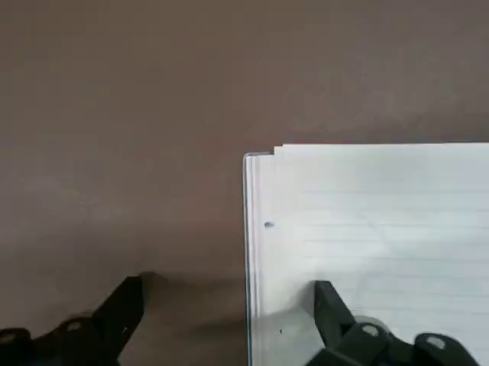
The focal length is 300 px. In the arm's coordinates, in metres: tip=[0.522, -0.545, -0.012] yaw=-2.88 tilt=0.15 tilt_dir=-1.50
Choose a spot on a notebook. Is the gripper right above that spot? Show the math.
Notebook: pixel (367, 229)
Going straight down, the gripper lands at: (230, 283)
Offset right in the image: about 0.066 m
Offset up in the image: about 0.030 m
Image right, in the arm's axes = (cos(yaw), sin(yaw)) = (cos(-2.88), sin(-2.88)) = (-0.966, -0.259)
Image up, in the arm's axes = (-sin(yaw), cos(yaw)) = (0.259, -0.966)
Move = offset right * image right + offset up * image up = 0.066 * (-0.966, -0.259) + 0.030 * (0.259, -0.966) = (-0.056, -0.046) m
Goal = tip + move = (0.522, -0.545) + (-0.056, -0.046) = (0.466, -0.591) m
Length of the move = sqrt((-0.056)^2 + (-0.046)^2) = 0.072 m
Lined up (within 0.02 m)? 0.072 >= 0.02, so no
